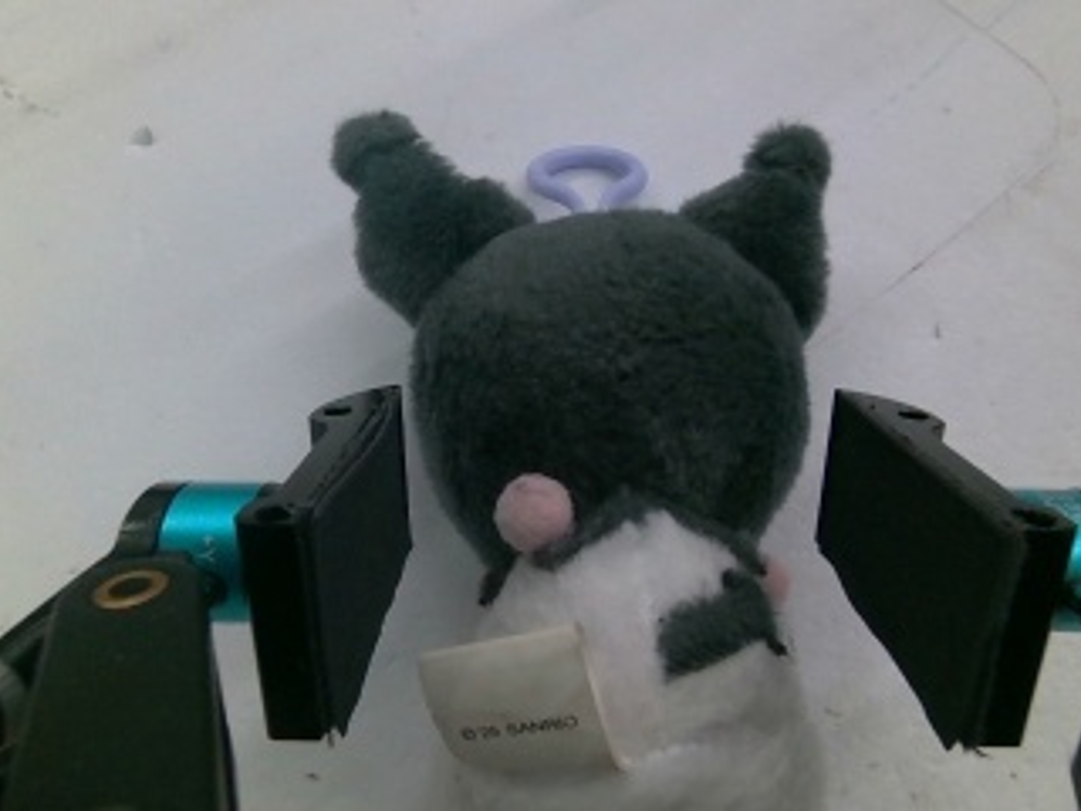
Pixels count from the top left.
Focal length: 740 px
**In the image, should the plush toy move up or down to reach the tag?**
down

**Is the tag less than 2 inches in width?**
yep

